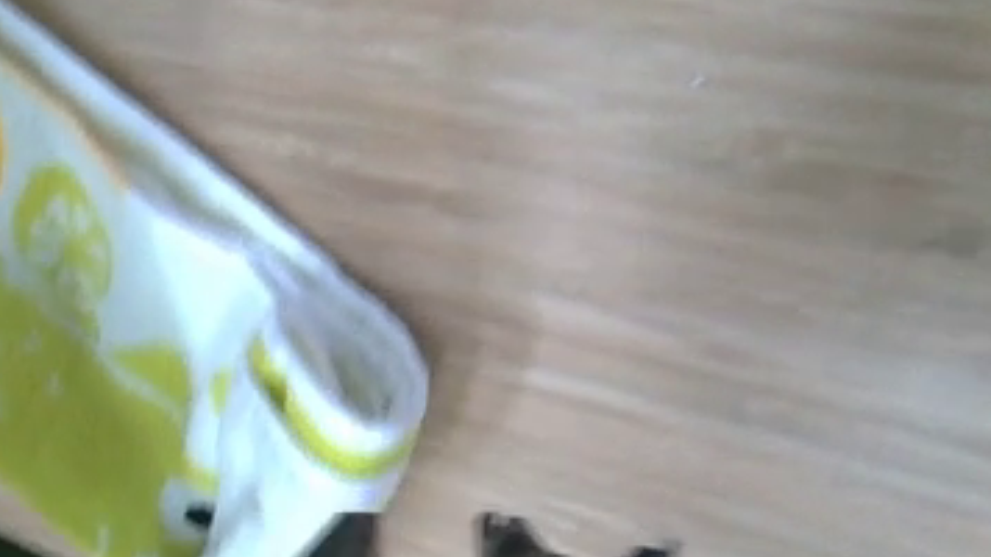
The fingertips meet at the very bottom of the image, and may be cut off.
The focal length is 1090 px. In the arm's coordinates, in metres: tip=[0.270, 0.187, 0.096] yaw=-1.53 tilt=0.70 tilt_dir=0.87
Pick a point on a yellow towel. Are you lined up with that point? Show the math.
Yellow towel: at (84, 332)
Spot straight below the gripper: (659, 343)
Offset right in the picture ≈ -0.157 m
Offset up in the picture ≈ -0.027 m
Picture right, in the arm's axes = (cos(yaw), sin(yaw)) = (cos(-1.53), sin(-1.53)) = (0.041, -0.999)
Picture up, in the arm's axes = (-sin(yaw), cos(yaw)) = (0.999, 0.041)
Move = offset right * picture right + offset up * picture up = -0.157 * (0.041, -0.999) + (-0.027) * (0.999, 0.041) = (-0.033, 0.156) m
Target = tip + move = (0.270, 0.187) + (-0.033, 0.156) = (0.237, 0.343) m
Length of the move = sqrt((-0.033)^2 + 0.156^2) = 0.159 m
Lined up (within 0.02 m)? 0.159 >= 0.02, so no
